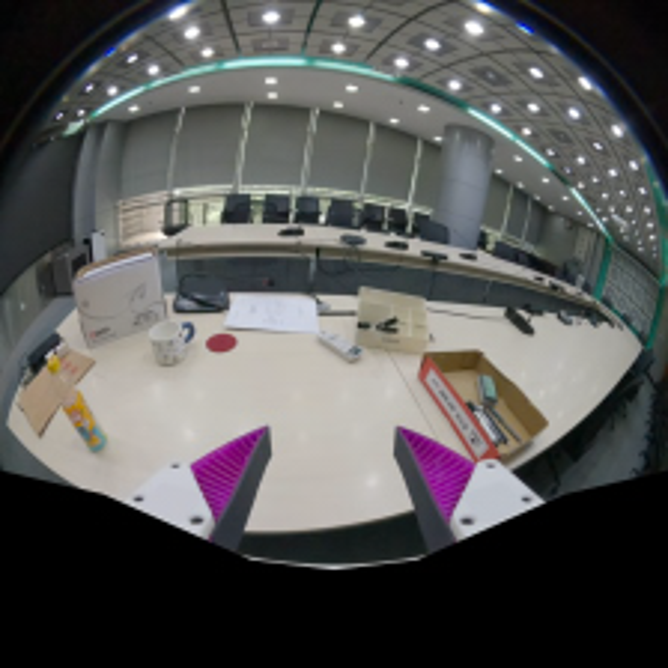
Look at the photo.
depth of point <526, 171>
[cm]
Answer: About 404.5 cm from the camera.
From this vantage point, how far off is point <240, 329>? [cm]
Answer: Roughly 75.5 cm.
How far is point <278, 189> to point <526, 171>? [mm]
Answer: Somewhere around 6031 mm.
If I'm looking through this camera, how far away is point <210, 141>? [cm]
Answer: 349.0 cm.
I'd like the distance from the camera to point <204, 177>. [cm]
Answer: Close to 388.1 cm.
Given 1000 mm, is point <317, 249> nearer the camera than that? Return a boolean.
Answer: False
